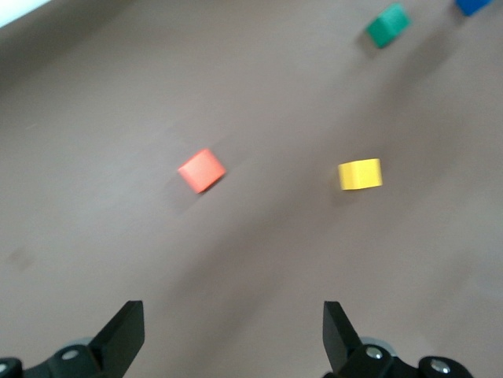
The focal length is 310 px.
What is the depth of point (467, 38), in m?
0.674
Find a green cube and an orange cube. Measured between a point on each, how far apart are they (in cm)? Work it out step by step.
Green cube: pixel (394, 20), depth ≈ 57.1 cm
Orange cube: pixel (203, 169), depth ≈ 47.8 cm
Offset across the image ≈ 45.1 cm
Depth offset = 57.1 − 47.8 = 9.3 cm
Distance = √(offset across the image² + depth offset²) = √(45.1² + 9.3²) = 46.0 cm
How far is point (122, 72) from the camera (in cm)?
49.3
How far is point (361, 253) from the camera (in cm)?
59.3
